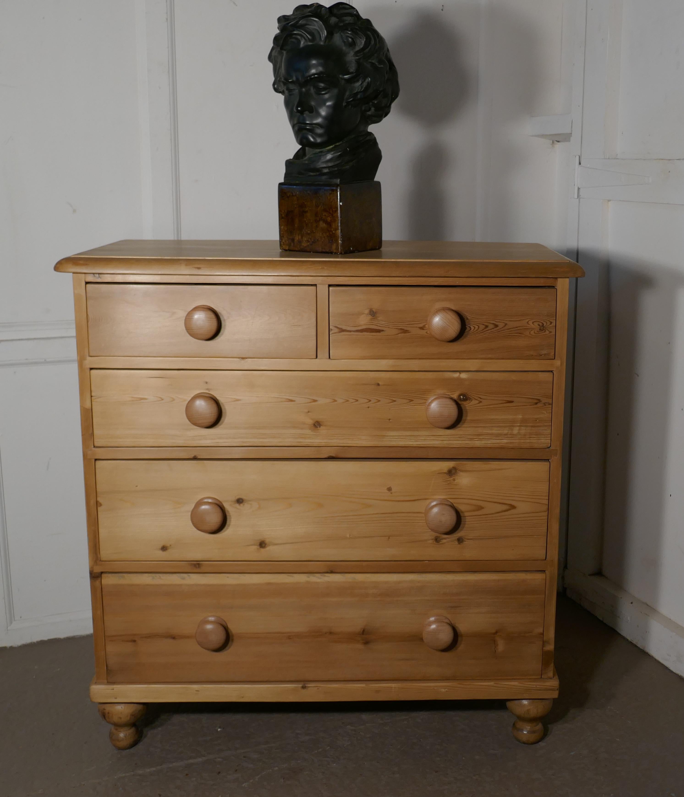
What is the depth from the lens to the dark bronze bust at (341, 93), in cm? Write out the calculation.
Edge pixels: (335, 3), (335, 183)
Actual size across the line of sight ≈ 39.2 cm
Size in pixels = 183 − 3 = 180 px
Focal length ≈ 830 px
Depth = focal length × actual size ÷ size in pixels = 830 × 39.2 ÷ 180 = 180.8 cm
